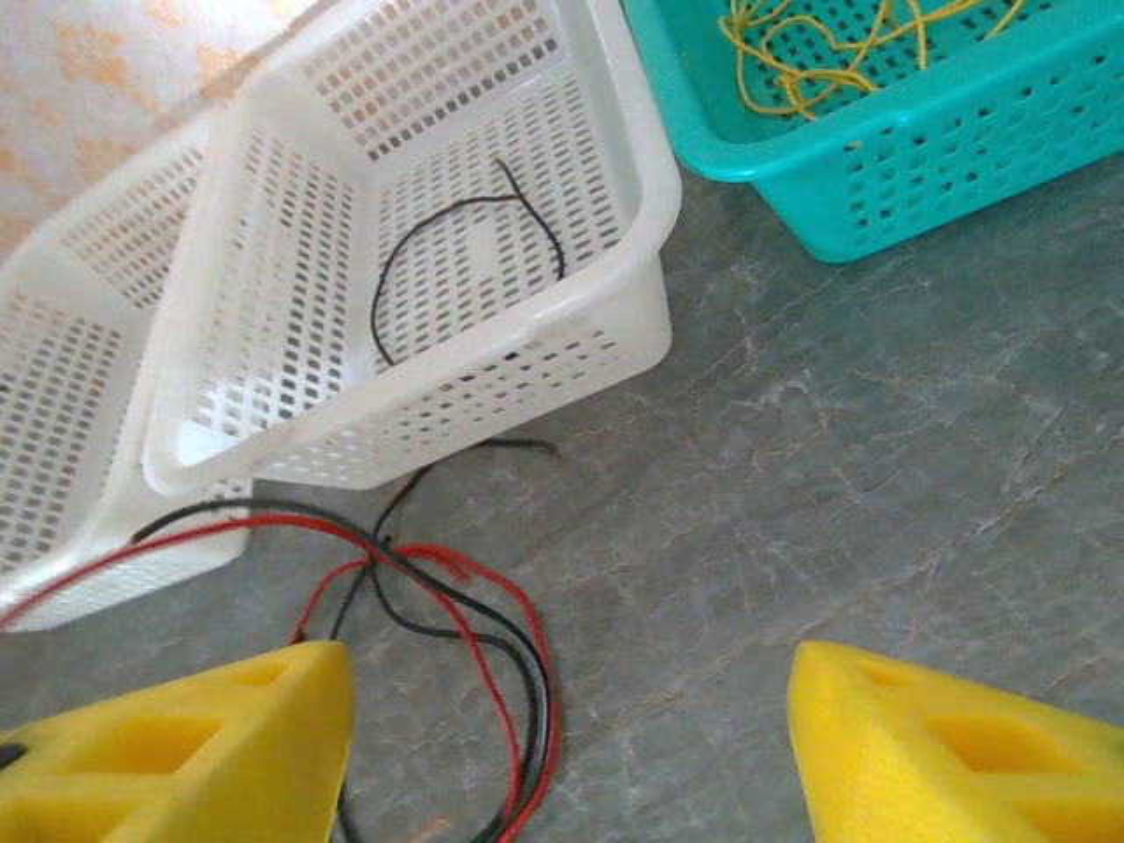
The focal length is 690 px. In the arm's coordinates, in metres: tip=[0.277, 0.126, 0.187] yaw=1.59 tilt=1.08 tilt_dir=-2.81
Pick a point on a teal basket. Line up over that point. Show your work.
Teal basket: at (1012, 109)
Spot straight below the gripper: (834, 764)
Error right in the picture ≈ 0.105 m
Error up in the picture ≈ 0.181 m
Picture right, in the arm's axes = (cos(yaw), sin(yaw)) = (cos(1.59), sin(1.59)) = (-0.019, 1.000)
Picture up, in the arm's axes = (-sin(yaw), cos(yaw)) = (-1.000, -0.019)
Move = error right × picture right + error up × picture up = 0.105 × (-0.019, 1.000) + 0.181 × (-1.000, -0.019) = (-0.183, 0.102) m
Goal = tip + move = (0.277, 0.126) + (-0.183, 0.102) = (0.094, 0.228) m
Distance to move = √((-0.183)² + 0.102²) = 0.210 m
Lined up before the move (within 0.02 m)? 0.210 ≥ 0.02, so no
